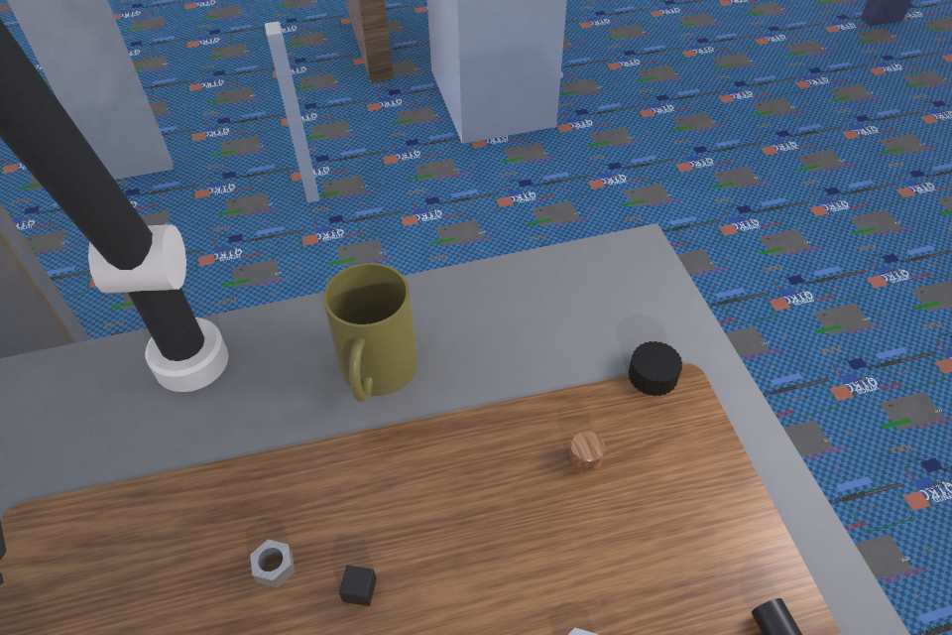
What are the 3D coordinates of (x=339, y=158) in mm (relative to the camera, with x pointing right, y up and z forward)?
(-437, 511, 2445)

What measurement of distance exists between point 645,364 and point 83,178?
1.690 feet

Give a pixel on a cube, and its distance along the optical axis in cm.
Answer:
(357, 585), 61.9 cm

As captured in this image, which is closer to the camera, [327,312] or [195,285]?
[327,312]

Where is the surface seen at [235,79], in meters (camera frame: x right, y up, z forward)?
(-0.863, 0.852, 2.735)

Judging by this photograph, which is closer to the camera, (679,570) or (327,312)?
(679,570)

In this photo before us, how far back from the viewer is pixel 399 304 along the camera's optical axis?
2.497 feet

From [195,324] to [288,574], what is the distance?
0.262m

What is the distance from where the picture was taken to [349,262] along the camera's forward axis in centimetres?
215.0

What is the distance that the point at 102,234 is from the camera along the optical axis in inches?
23.54

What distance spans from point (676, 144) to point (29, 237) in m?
1.999

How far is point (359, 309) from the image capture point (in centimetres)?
77.4

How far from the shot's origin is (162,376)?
753mm

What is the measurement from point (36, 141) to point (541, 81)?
2.039 metres

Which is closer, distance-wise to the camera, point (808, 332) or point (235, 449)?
point (235, 449)

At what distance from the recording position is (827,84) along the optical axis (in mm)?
2666

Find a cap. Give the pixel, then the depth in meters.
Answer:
(654,368), 0.751 meters

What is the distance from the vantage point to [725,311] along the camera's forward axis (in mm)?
2018

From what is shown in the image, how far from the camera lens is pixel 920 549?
159.8 cm
